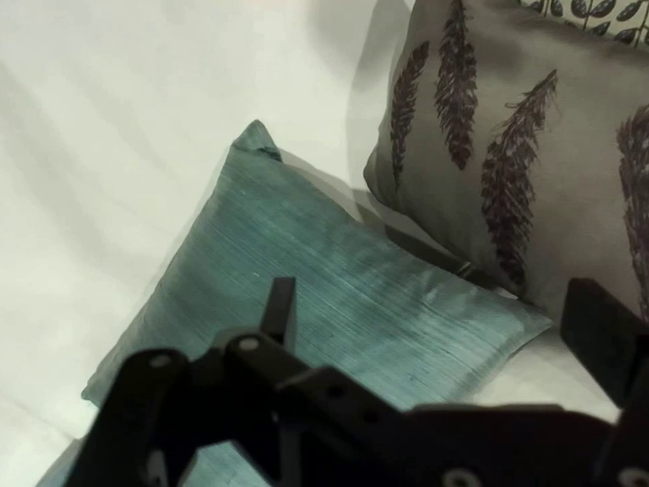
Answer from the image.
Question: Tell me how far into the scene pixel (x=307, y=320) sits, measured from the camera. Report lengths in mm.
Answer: about 451 mm

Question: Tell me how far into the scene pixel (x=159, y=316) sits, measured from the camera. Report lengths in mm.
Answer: about 520 mm

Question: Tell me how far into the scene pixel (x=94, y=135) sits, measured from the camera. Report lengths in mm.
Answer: about 550 mm

